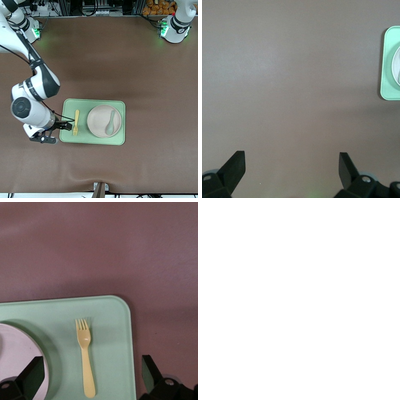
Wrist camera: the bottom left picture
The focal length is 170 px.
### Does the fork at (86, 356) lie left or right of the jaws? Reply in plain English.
That's left.

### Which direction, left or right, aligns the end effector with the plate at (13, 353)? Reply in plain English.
Easy: left.

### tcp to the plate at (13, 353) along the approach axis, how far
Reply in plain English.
Still 16.7cm.

